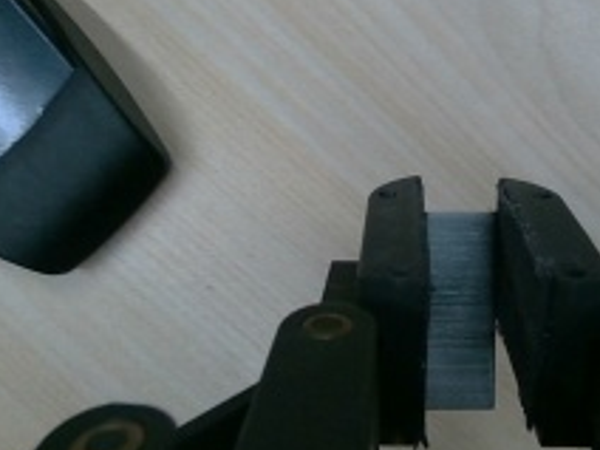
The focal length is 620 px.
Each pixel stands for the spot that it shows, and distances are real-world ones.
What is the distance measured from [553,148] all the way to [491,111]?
0.018m

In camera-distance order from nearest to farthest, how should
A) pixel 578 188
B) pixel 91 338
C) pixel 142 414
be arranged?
pixel 142 414 < pixel 578 188 < pixel 91 338

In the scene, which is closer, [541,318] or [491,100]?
[541,318]

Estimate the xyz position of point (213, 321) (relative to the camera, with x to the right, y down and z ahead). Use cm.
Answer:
(-2.0, 2.3, 15.7)

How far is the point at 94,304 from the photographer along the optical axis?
0.161 metres

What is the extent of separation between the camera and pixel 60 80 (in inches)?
5.58

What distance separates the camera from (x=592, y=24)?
0.450 feet

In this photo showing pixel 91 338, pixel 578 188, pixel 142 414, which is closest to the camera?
pixel 142 414

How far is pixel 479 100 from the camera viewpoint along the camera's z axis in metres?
0.143

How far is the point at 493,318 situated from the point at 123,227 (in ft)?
0.321

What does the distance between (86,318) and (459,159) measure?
3.89 inches

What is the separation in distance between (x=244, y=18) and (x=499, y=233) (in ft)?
0.294

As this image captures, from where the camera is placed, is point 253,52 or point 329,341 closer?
point 329,341

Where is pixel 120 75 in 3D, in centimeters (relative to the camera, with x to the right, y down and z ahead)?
(-4.3, -3.7, 15.7)

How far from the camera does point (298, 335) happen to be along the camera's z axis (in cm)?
7.0

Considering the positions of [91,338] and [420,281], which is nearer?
[420,281]

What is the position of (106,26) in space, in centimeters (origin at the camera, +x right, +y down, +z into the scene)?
(-4.6, -4.8, 15.7)

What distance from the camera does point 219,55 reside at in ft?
0.501

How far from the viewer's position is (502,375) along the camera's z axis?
146 mm

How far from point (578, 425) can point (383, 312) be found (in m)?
0.029

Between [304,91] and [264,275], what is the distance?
0.046m

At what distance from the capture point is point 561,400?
7.3 centimetres

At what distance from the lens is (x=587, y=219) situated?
14.0 cm
